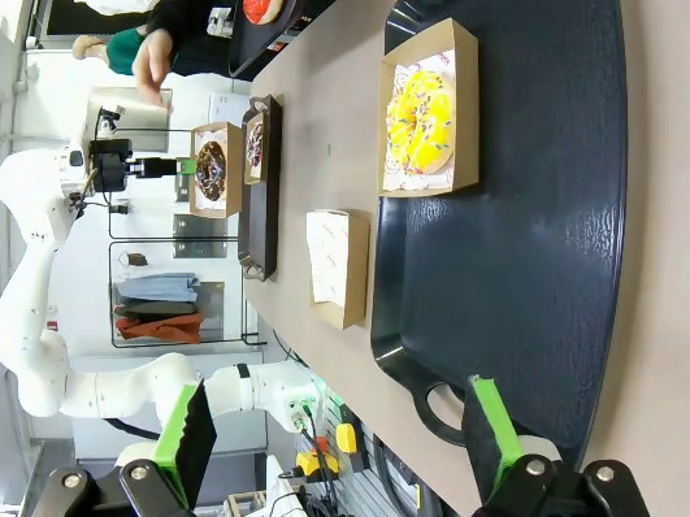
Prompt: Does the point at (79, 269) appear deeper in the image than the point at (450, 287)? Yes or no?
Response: Yes

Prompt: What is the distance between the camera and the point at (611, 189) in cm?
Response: 25.8 cm.

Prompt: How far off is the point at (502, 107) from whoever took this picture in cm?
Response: Depth: 34.7 cm.

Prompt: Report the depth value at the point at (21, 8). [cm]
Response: It's 332.6 cm away.

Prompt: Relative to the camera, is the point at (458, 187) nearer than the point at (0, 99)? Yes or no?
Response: Yes

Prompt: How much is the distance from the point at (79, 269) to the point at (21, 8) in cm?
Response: Estimated: 271.1 cm.

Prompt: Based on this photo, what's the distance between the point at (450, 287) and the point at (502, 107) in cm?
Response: Somewhere around 16.3 cm.

